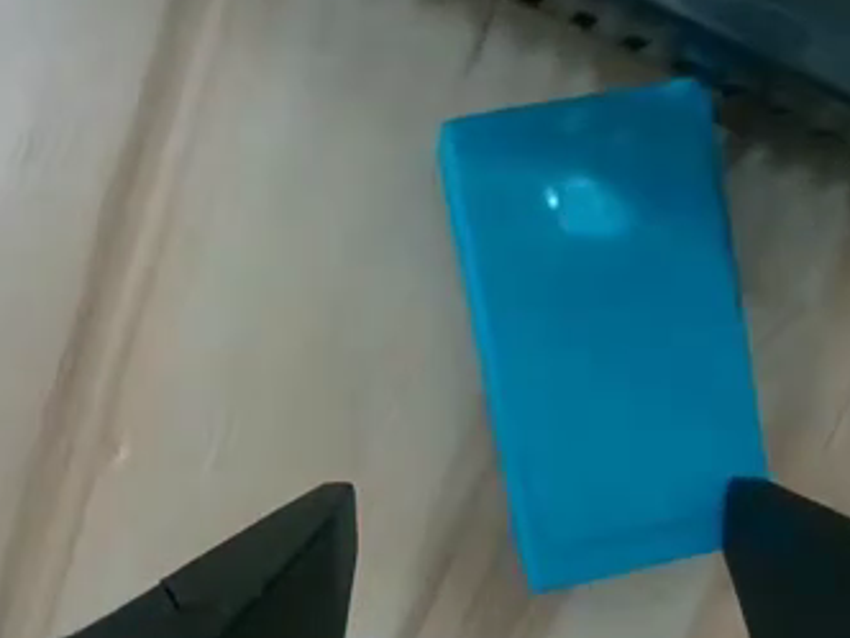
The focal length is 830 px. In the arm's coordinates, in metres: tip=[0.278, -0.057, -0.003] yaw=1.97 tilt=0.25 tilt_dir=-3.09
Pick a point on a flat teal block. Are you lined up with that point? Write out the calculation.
Flat teal block: at (602, 370)
Spot straight below the gripper: (549, 511)
Gap right in the picture ≈ 0.006 m
Gap up in the picture ≈ 0.018 m
Picture right, in the arm's axes = (cos(yaw), sin(yaw)) = (cos(1.97), sin(1.97)) = (-0.389, 0.921)
Picture up, in the arm's axes = (-sin(yaw), cos(yaw)) = (-0.921, -0.389)
Move = gap right × picture right + gap up × picture up = 0.006 × (-0.389, 0.921) + 0.018 × (-0.921, -0.389) = (-0.019, -0.001) m
New position = tip + move = (0.278, -0.057) + (-0.019, -0.001) = (0.259, -0.058) m
Length of the move = √((-0.019)² + (-0.001)²) = 0.019 m
Lined up (within 0.02 m)? 0.019 < 0.02, so yes
